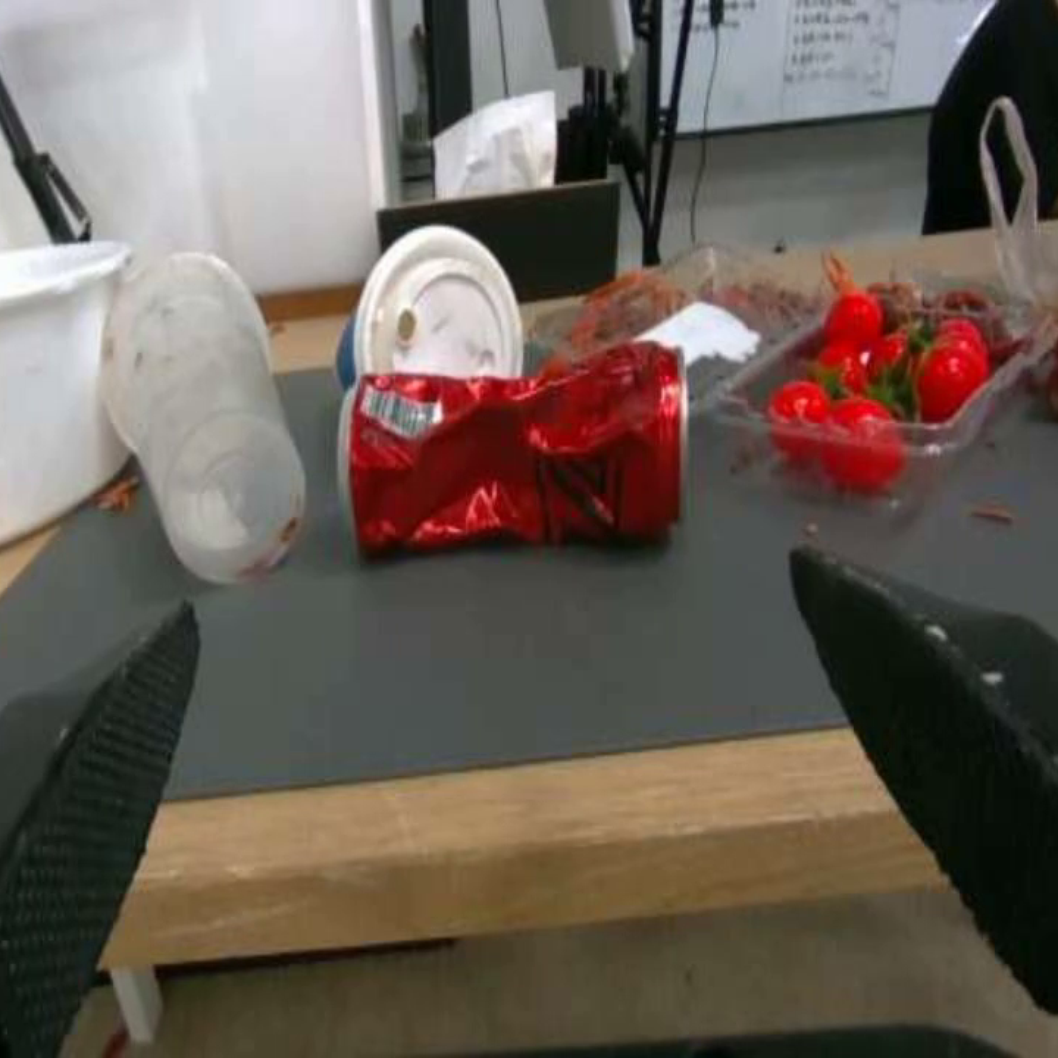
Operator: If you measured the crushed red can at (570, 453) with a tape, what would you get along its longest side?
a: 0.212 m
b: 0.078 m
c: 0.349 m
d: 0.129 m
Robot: d
